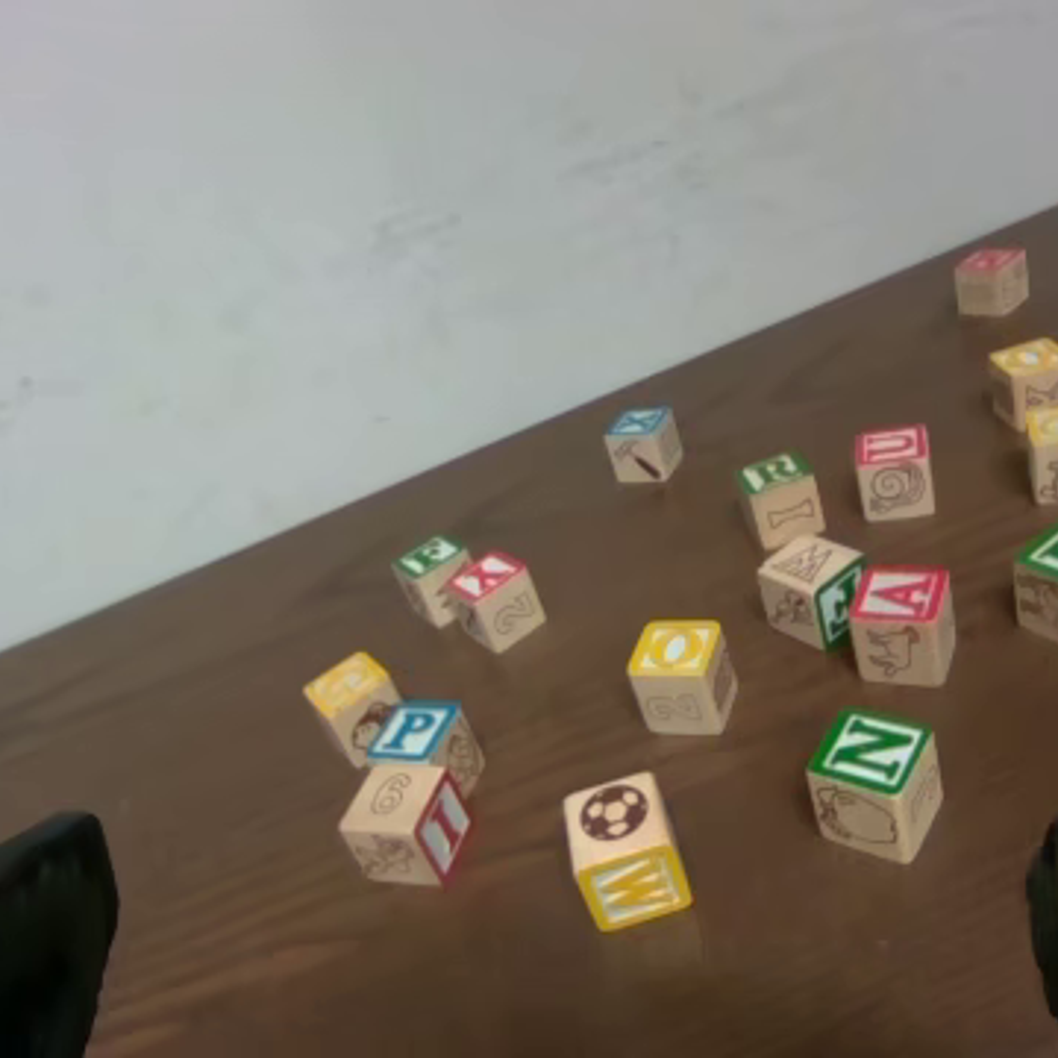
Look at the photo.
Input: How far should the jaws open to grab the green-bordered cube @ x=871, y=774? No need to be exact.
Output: About 40 mm.
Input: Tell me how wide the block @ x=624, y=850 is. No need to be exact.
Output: I'd put it at 32 mm.
